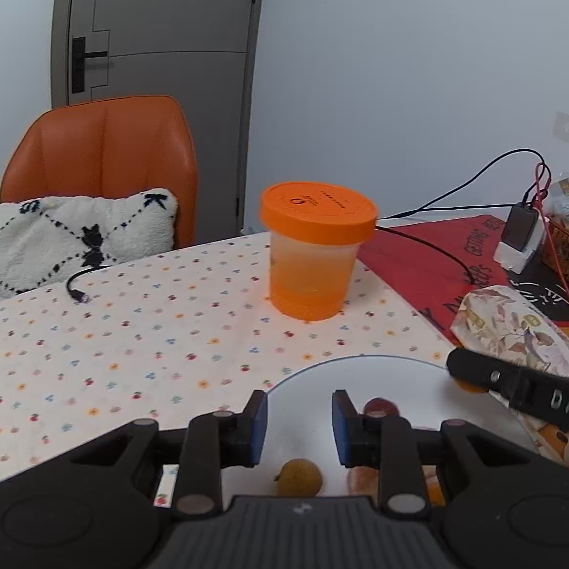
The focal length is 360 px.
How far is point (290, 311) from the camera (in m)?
0.339
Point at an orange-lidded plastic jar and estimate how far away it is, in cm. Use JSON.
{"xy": [319, 224], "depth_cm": 27.0}
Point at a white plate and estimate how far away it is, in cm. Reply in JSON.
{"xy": [422, 388], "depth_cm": 24.8}
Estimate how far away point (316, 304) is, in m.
0.331
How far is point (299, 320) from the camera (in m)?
0.339
